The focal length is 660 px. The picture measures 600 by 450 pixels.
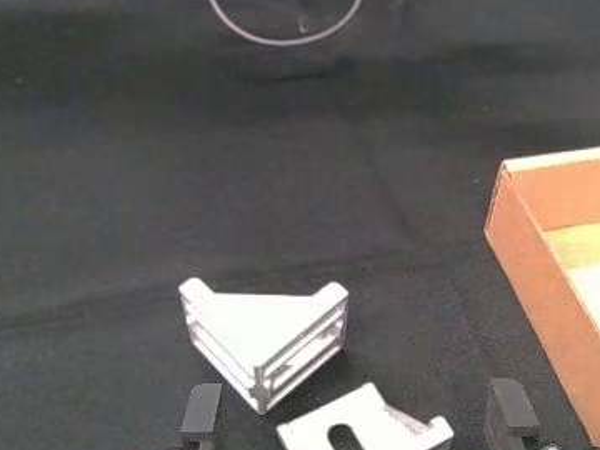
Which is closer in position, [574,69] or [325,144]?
[325,144]

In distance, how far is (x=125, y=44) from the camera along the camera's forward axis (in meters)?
0.375

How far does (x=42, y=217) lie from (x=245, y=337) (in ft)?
0.425

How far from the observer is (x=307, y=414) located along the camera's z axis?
22.0cm

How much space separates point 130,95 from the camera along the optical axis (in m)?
0.342

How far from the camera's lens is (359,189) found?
0.298m

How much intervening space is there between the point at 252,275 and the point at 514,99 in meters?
0.178

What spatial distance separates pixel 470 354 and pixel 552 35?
0.773ft

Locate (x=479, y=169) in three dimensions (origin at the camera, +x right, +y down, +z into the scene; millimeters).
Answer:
(84, -27, 307)

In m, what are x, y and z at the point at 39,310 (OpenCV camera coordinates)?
(-0.099, 0.032, 0.253)

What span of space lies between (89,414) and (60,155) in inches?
5.33

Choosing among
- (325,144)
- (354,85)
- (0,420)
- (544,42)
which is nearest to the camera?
(0,420)

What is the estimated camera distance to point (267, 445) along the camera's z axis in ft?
0.719

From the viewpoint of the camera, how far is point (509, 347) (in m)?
0.243

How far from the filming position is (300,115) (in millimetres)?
333

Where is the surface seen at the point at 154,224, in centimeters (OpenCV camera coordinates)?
(-6.2, -0.1, 28.3)

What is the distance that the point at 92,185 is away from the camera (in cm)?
29.8

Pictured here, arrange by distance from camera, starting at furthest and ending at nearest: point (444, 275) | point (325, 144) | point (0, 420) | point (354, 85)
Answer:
1. point (354, 85)
2. point (325, 144)
3. point (444, 275)
4. point (0, 420)

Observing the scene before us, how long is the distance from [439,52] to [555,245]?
0.149 m

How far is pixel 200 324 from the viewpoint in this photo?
22.0 centimetres

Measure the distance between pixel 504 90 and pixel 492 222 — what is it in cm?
11.1

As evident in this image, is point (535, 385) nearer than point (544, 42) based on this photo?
Yes

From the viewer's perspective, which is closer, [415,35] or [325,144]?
[325,144]
